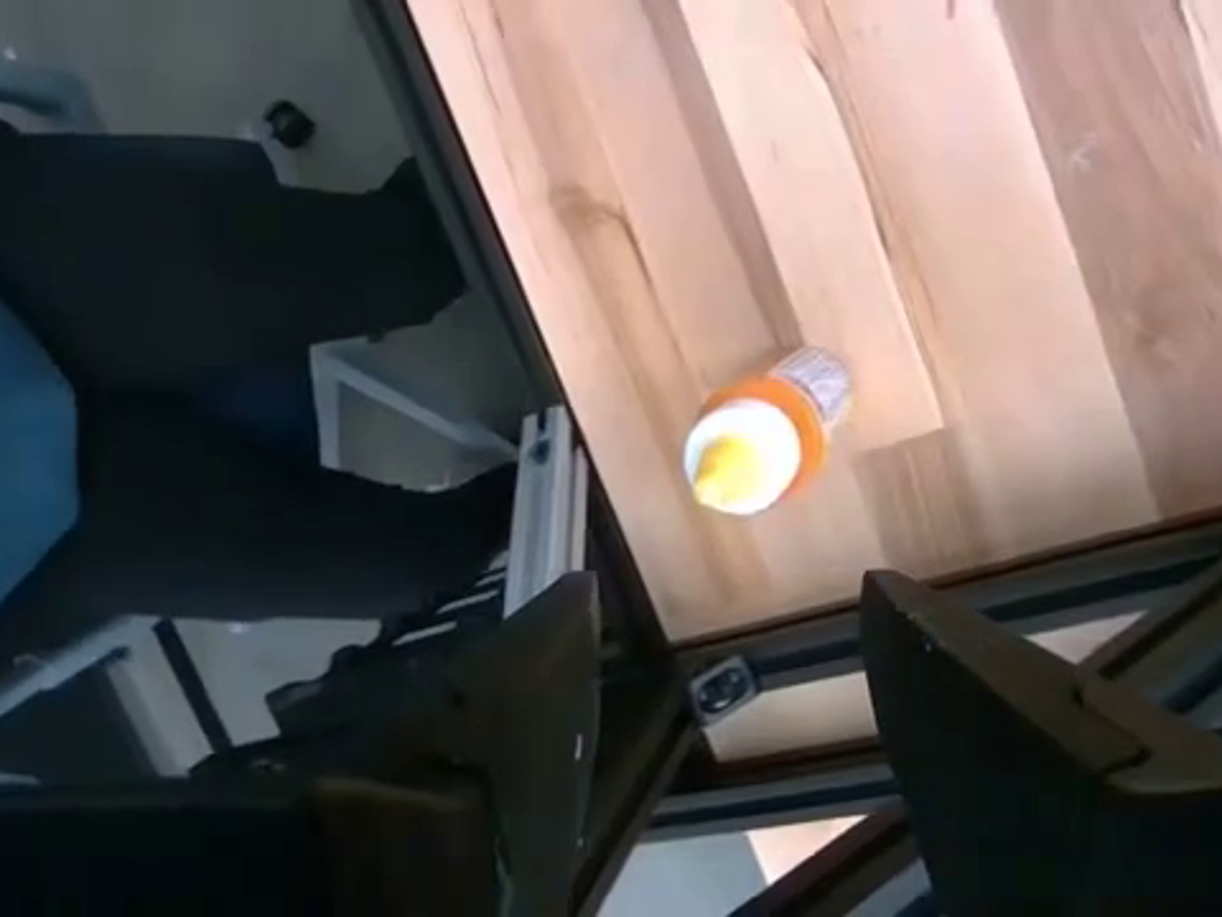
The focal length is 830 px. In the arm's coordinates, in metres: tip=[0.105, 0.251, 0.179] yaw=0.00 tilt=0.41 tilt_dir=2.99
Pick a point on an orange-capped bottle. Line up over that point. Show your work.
Orange-capped bottle: at (757, 447)
Going straight down, the gripper lands at: (919, 365)
Error right in the picture ≈ -0.026 m
Error up in the picture ≈ -0.006 m
Picture right, in the arm's axes = (cos(yaw), sin(yaw)) = (cos(0.00), sin(0.00)) = (1.000, 0.000)
Picture up, in the arm's axes = (-sin(yaw), cos(yaw)) = (0.000, 1.000)
Move = error right × picture right + error up × picture up = -0.026 × (1.000, 0.000) + (-0.006) × (0.000, 1.000) = (-0.026, -0.006) m
Target = tip + move = (0.105, 0.251) + (-0.026, -0.006) = (0.079, 0.245) m
Length of the move = √((-0.026)² + (-0.006)²) = 0.027 m
Already lined up (within 0.02 m)? 0.027 ≥ 0.02, so no
